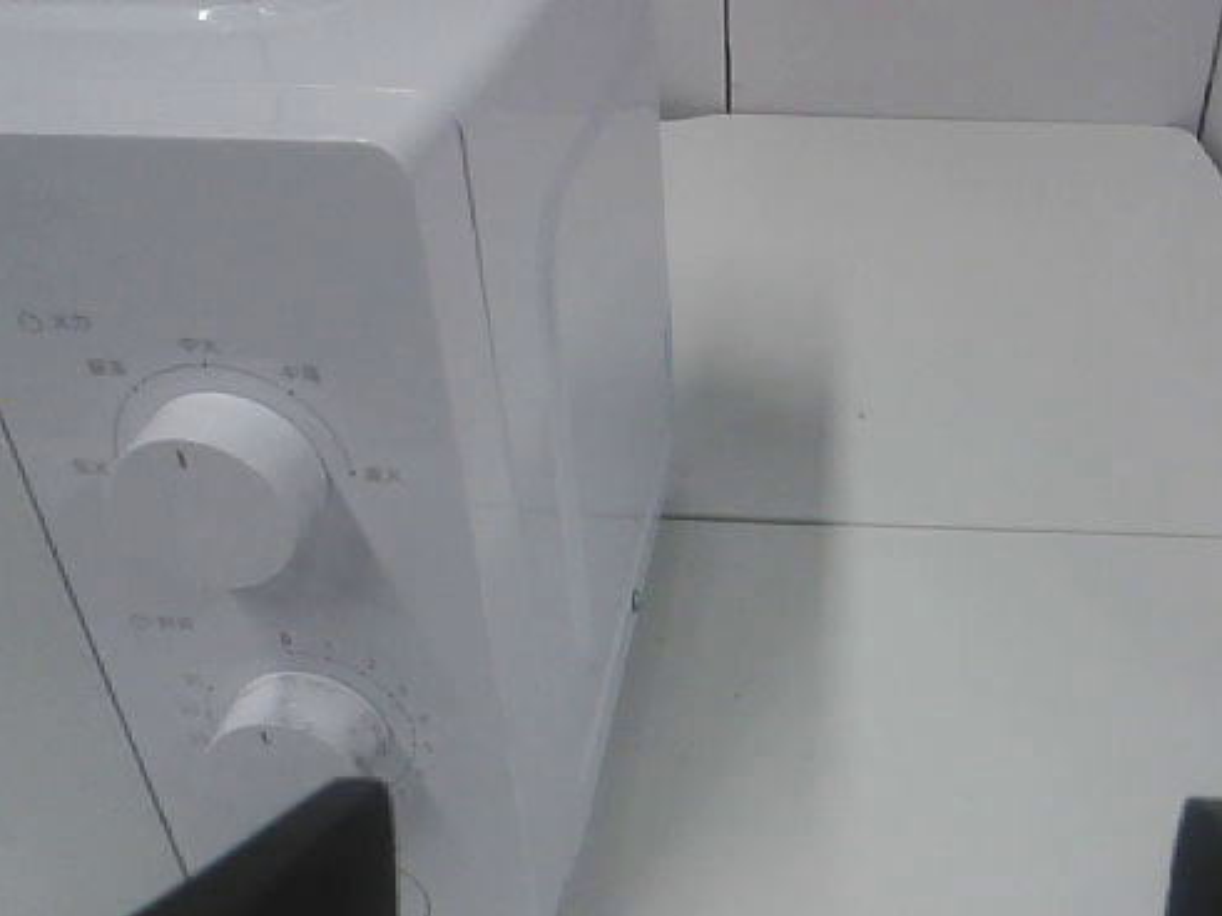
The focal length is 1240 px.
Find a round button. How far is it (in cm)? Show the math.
Location: (222, 486)
Opposite edges: (173, 566), (261, 407)
Size in pixels = √((261 − 173)² + (566 − 407)²) = 182 px
Actual size ≈ 3.8 cm
Depth = focal length × actual size ÷ size in pixels = 1240 × 3.8 ÷ 182 = 25.9 cm
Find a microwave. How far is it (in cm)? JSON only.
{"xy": [337, 392], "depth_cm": 24.9}
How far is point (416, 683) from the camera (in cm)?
29.3
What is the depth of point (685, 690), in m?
0.47
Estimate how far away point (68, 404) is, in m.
0.25
